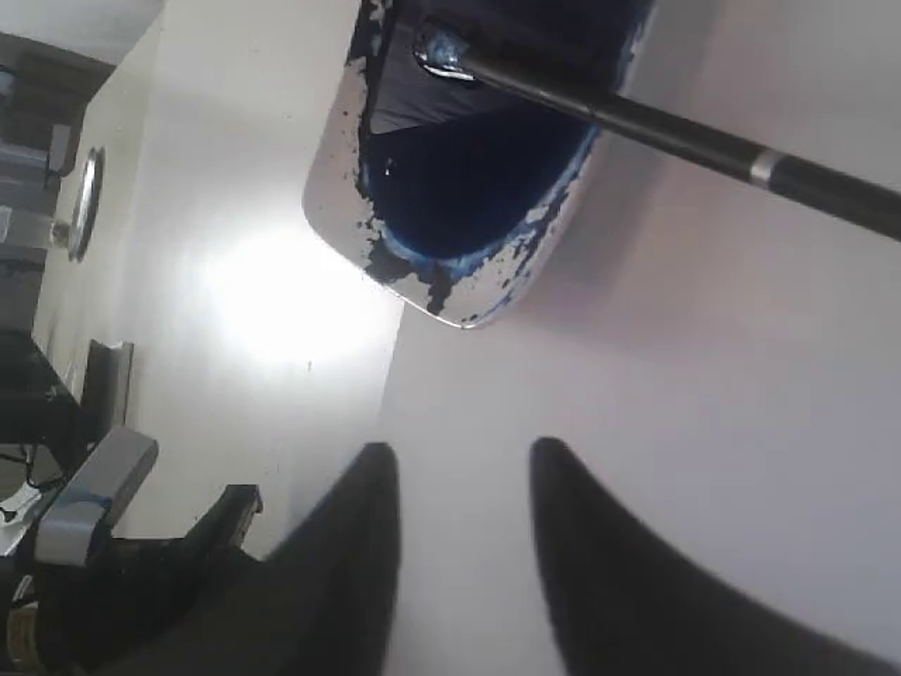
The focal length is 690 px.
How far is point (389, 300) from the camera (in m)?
0.380
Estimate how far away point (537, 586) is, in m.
0.255
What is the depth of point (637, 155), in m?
0.250
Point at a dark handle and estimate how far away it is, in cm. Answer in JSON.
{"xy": [811, 183], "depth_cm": 15.8}
